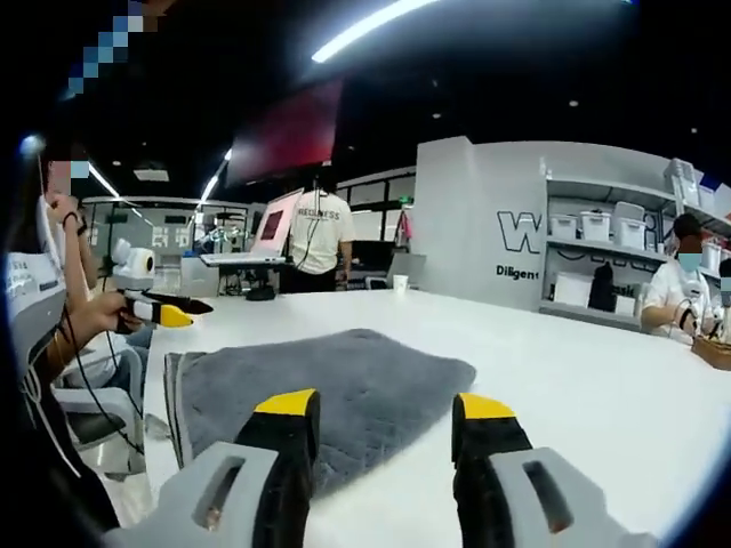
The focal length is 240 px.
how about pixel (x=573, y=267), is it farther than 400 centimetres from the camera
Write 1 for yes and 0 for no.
0
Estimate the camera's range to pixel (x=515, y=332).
56.7 centimetres
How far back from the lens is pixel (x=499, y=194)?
243.8 centimetres
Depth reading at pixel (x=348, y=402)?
21.6 centimetres
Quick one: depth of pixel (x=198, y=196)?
432.5 centimetres
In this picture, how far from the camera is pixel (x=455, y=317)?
70.8 centimetres
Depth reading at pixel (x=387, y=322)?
60.3 centimetres
